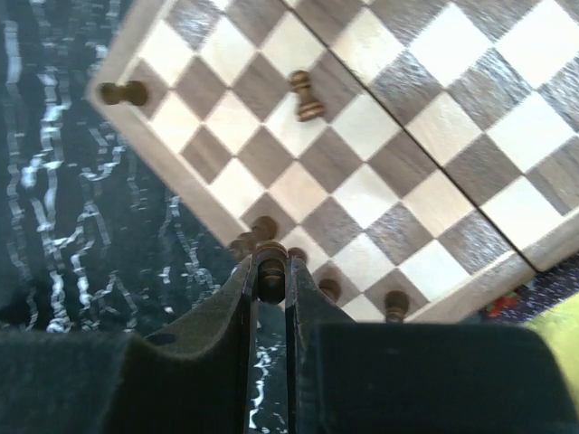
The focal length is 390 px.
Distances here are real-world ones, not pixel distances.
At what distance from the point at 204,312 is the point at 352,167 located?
16.4 centimetres

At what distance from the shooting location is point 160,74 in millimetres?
259

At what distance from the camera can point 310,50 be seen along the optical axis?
224 mm

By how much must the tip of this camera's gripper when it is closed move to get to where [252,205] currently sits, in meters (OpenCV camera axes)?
(-0.018, -0.027, 0.116)

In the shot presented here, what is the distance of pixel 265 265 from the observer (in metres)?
0.141

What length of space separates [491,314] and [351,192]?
0.354ft

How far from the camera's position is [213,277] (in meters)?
0.324

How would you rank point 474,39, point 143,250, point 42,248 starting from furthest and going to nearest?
point 42,248 > point 143,250 > point 474,39

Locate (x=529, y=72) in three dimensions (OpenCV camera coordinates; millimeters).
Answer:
(119, -72, 193)

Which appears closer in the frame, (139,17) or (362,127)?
(362,127)

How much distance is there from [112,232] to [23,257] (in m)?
0.127

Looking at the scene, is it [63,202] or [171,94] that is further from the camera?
[63,202]

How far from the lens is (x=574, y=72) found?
187mm

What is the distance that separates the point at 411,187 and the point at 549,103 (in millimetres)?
79

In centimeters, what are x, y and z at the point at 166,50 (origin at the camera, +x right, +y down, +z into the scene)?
(-7.9, -10.7, 25.3)

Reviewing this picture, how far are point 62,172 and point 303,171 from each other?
0.231 m

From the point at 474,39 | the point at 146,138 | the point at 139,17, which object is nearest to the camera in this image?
the point at 474,39

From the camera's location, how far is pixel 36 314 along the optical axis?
415mm

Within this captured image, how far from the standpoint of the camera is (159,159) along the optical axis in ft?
0.916

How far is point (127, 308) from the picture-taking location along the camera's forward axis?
14.52 inches

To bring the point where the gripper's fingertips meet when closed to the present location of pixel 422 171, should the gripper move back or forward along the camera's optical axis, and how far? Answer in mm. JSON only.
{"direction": "forward", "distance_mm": 73}

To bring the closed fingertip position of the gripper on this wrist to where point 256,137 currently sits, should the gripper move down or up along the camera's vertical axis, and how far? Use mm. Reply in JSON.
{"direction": "up", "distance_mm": 69}

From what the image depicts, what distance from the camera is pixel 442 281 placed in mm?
237

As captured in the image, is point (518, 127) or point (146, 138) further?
point (146, 138)

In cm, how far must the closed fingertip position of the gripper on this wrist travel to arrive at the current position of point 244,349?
5.0

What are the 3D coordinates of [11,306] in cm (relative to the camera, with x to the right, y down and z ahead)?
(-30.5, 9.9, 42.7)

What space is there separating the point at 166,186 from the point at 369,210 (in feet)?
0.544
